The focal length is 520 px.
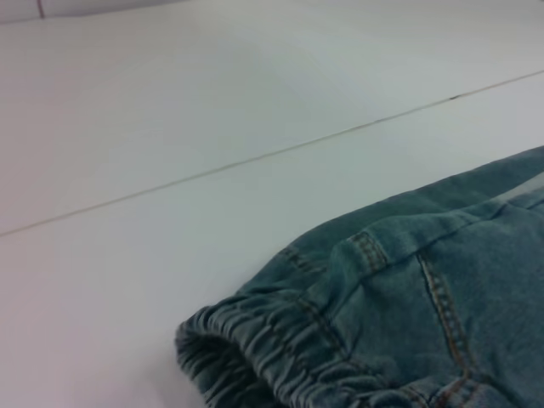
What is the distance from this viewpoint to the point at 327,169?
0.458 meters

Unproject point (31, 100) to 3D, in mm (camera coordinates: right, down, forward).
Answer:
(-259, -117, 577)

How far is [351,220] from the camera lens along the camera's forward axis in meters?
0.376

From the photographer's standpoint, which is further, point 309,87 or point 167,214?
point 309,87

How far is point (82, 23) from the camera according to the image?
83.2 cm

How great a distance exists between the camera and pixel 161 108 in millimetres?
563

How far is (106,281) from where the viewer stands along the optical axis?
0.338 meters

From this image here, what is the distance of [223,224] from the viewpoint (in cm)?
38.9

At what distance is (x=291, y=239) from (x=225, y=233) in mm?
48

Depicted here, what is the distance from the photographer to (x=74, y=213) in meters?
0.399

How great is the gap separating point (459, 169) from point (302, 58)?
32.1cm

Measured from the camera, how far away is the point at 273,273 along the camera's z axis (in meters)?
0.325

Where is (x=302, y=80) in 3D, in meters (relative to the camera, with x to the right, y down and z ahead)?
(0.044, -0.155, 0.636)

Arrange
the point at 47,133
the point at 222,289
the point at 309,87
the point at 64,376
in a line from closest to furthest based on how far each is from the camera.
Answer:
1. the point at 64,376
2. the point at 222,289
3. the point at 47,133
4. the point at 309,87

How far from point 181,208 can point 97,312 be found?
4.55 inches

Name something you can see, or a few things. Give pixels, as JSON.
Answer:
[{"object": "waist", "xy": [254, 349]}]

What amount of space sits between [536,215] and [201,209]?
9.71 inches

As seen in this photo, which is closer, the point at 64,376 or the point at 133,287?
the point at 64,376
